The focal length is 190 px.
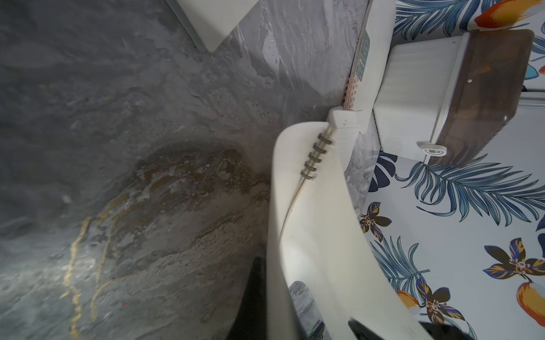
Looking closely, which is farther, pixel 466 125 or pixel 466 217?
pixel 466 217

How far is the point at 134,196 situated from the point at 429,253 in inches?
32.29

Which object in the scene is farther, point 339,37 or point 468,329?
point 468,329

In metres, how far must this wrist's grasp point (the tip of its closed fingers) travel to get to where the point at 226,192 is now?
0.080

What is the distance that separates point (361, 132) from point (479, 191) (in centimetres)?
46.3

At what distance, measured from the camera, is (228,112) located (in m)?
0.146

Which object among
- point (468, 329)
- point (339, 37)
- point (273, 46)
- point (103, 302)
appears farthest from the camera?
point (468, 329)

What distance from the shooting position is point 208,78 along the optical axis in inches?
5.02

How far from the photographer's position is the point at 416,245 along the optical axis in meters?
0.633

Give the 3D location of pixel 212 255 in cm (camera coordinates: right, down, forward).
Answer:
(-4.9, 7.8, 16.7)

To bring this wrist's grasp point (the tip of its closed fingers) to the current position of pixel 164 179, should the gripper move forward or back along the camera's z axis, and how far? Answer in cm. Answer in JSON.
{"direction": "forward", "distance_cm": 2.5}

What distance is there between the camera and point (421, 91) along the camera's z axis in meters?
0.395

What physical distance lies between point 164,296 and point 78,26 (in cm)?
15.8

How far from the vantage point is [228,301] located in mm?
199

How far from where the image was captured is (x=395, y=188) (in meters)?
0.686

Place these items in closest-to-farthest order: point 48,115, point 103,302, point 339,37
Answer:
point 48,115, point 103,302, point 339,37

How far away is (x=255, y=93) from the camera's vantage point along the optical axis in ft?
0.532

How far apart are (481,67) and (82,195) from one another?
1.920 ft

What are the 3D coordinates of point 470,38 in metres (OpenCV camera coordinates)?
(0.399, -0.227, 0.376)

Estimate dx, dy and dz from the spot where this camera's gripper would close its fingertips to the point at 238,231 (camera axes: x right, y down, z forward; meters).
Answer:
(-0.029, 0.014, 0.090)

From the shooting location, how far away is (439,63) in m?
0.389

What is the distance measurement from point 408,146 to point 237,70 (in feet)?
1.930

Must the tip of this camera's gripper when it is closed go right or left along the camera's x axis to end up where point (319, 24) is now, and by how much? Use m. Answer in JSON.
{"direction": "right", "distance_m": 0.056}

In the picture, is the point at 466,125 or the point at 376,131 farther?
the point at 376,131

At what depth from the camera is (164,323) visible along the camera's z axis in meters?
0.145

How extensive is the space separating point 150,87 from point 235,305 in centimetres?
21.8

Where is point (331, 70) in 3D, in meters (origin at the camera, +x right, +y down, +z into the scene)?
(0.085, -0.115, 0.258)
